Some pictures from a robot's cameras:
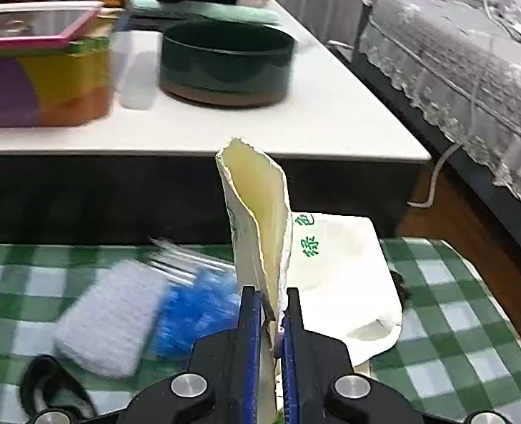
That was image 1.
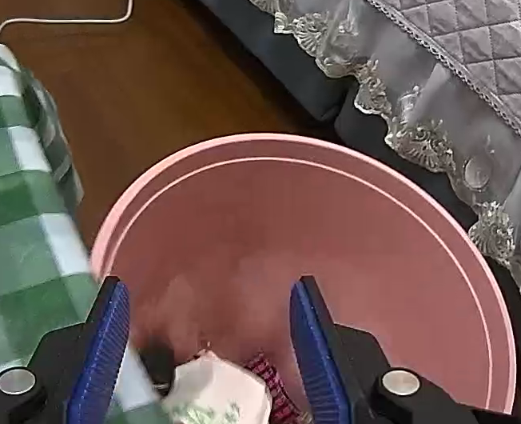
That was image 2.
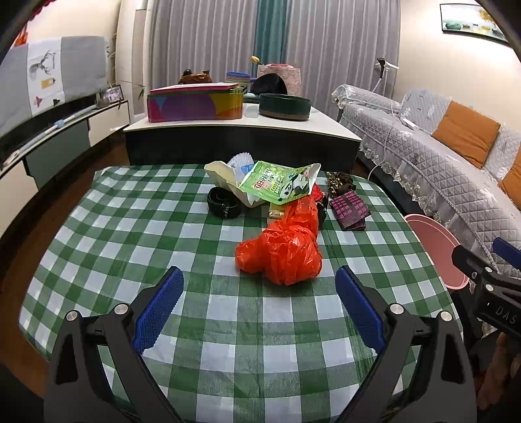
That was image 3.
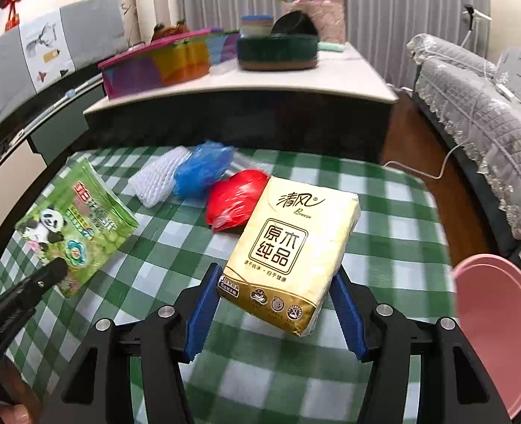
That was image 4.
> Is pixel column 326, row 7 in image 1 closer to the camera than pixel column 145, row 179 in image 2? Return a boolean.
false
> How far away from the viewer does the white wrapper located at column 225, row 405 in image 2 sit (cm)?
39.9
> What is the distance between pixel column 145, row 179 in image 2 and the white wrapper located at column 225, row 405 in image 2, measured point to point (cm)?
23.0
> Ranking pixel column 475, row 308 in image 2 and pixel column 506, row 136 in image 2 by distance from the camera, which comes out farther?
pixel column 506, row 136 in image 2
